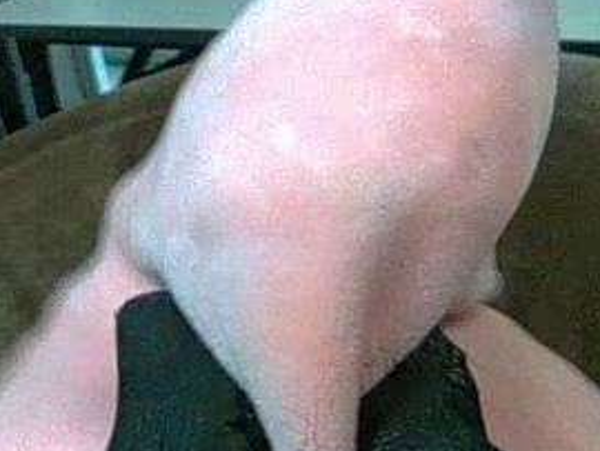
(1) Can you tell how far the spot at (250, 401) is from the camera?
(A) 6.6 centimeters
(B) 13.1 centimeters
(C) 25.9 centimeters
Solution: (A)
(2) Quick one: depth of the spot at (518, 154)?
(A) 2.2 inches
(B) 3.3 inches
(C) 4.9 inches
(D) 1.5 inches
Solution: (B)
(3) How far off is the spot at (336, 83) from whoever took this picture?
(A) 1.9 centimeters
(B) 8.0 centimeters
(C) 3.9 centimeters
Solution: (B)
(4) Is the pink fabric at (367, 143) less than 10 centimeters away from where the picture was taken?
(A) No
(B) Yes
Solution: (B)
